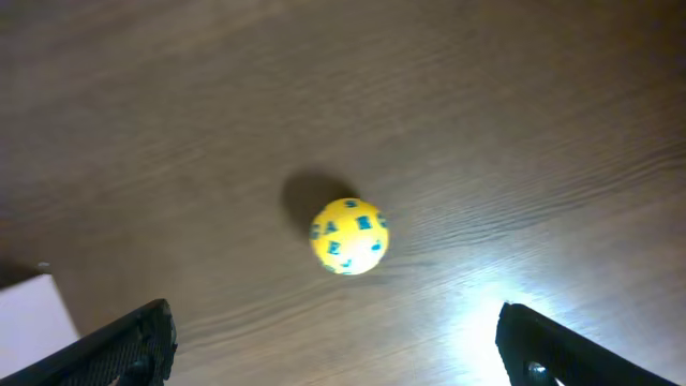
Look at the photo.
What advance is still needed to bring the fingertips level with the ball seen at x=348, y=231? 16.5 centimetres
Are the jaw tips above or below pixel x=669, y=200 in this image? below
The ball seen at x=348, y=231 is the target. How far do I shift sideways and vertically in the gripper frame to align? right 0.6 centimetres, down 7.1 centimetres
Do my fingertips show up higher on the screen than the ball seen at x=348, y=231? no
